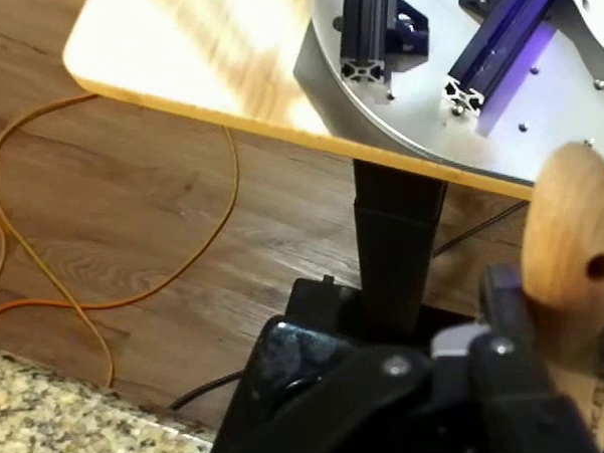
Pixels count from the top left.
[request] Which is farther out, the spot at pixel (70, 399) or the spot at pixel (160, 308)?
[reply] spot at pixel (160, 308)
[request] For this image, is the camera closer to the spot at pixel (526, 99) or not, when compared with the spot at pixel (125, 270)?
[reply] Yes.
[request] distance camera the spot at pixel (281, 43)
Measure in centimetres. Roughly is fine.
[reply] 46
